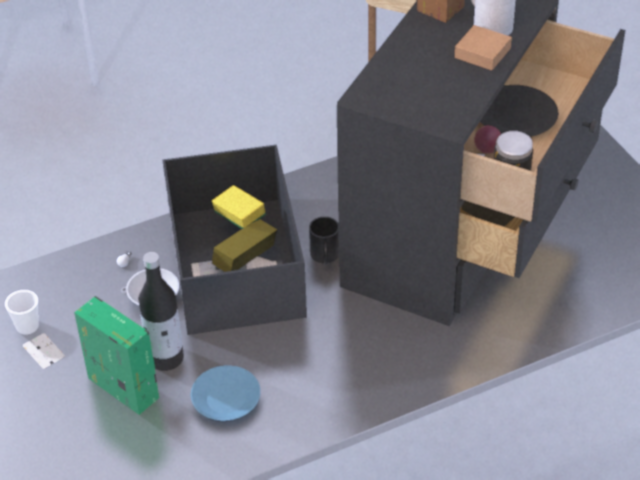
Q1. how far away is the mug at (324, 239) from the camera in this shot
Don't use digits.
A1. Three hundred seventeen centimetres.

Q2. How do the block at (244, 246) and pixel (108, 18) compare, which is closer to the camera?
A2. The block at (244, 246).

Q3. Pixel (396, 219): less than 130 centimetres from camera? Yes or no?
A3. No.

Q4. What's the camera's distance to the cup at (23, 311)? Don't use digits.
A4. Three hundred eleven centimetres.

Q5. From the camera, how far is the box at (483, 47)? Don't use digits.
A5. Two hundred eighty-eight centimetres.

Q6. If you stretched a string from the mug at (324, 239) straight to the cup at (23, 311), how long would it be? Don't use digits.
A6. Sixty-seven centimetres.

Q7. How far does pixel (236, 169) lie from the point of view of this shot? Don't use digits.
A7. Three hundred twenty-eight centimetres.

